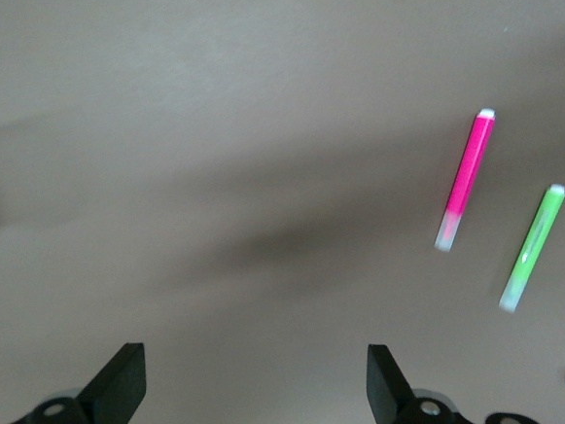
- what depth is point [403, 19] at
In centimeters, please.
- 29.9 centimeters
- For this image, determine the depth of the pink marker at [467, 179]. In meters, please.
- 0.335 meters
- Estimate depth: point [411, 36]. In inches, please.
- 12.0 inches
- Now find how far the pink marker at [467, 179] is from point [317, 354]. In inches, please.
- 8.8 inches
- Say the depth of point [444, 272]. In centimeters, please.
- 37.1 centimeters
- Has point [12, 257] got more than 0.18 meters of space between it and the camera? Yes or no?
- Yes
